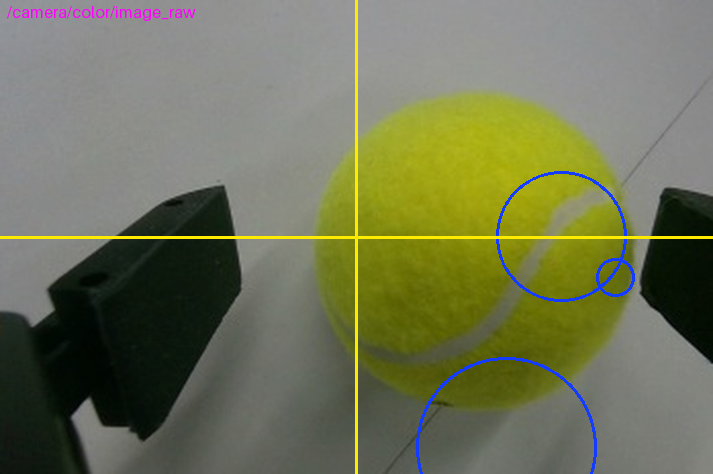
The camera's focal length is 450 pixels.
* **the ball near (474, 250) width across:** 5.6 centimeters.
